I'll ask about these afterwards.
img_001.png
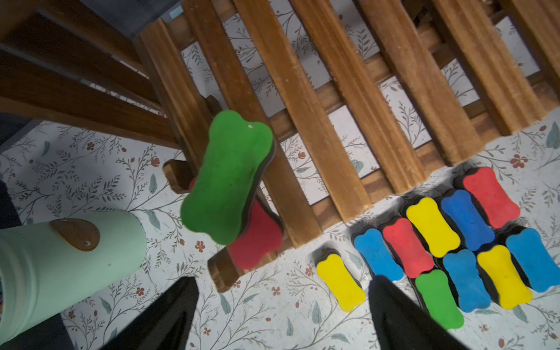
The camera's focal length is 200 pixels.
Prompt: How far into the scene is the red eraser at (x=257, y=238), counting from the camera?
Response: 5.0 in

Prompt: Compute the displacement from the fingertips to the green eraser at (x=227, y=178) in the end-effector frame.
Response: left 1.2 in; up 1.4 in; forward 1.4 in

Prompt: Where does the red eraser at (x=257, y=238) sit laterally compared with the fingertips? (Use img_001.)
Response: left 0.6 in

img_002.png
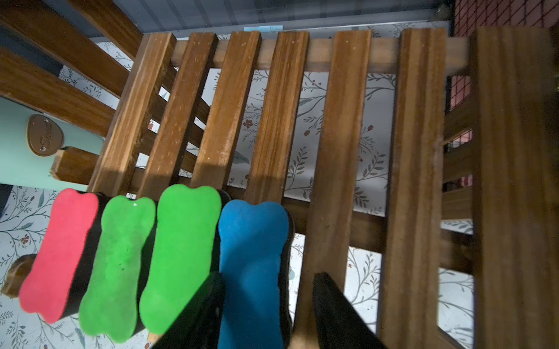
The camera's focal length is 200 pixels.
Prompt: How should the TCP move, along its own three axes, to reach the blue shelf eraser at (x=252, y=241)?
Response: left 0.4 in; up 0.5 in; forward 0.4 in

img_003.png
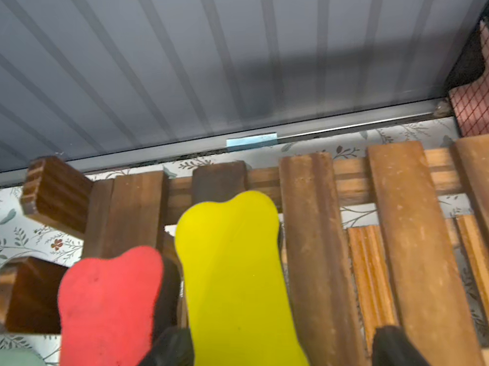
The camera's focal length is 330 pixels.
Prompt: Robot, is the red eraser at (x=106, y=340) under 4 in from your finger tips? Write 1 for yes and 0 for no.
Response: 1

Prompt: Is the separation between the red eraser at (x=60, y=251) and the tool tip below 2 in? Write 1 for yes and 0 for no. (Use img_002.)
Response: 0

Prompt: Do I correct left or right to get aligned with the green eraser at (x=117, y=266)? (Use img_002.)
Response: left

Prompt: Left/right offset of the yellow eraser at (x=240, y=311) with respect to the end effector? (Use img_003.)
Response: left 0.5 in

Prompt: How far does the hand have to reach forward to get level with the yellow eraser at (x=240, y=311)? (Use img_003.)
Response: 0.5 in

